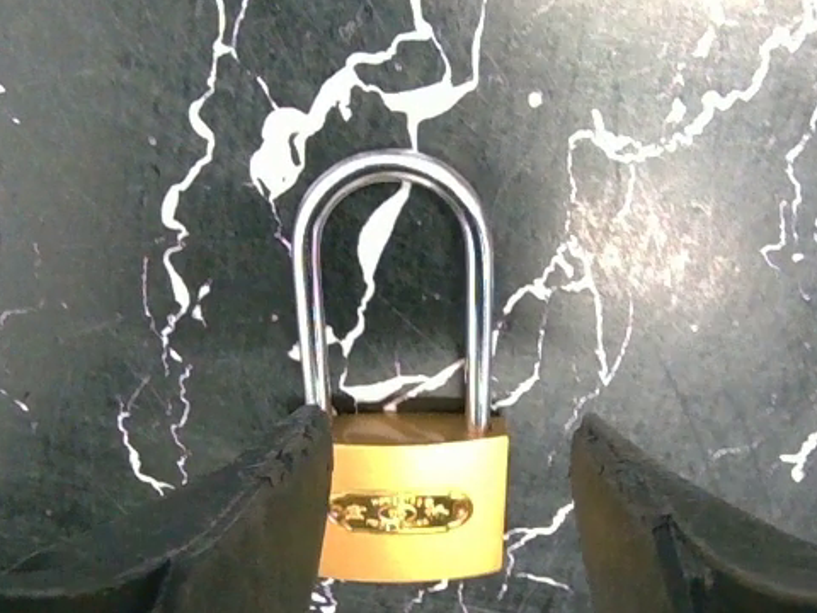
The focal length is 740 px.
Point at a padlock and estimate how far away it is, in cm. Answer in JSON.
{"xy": [421, 462], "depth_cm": 18.6}
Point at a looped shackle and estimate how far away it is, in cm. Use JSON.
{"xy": [390, 164], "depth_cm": 16.5}
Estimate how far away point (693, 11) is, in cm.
15.4
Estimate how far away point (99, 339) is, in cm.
18.5
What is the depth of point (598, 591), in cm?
11.1
